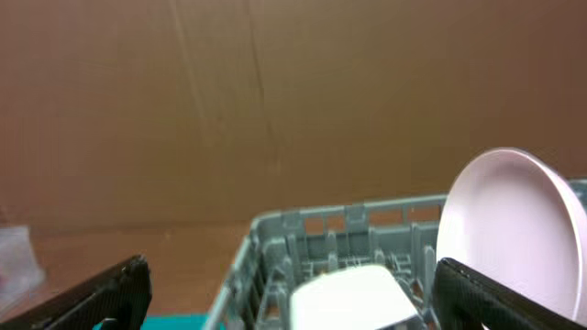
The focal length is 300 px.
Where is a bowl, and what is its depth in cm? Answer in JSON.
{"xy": [353, 298], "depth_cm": 23.7}
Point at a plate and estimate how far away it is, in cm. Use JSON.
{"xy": [504, 228], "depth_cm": 27.8}
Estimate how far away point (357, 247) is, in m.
0.452
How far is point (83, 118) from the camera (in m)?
0.676
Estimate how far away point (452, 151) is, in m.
0.587
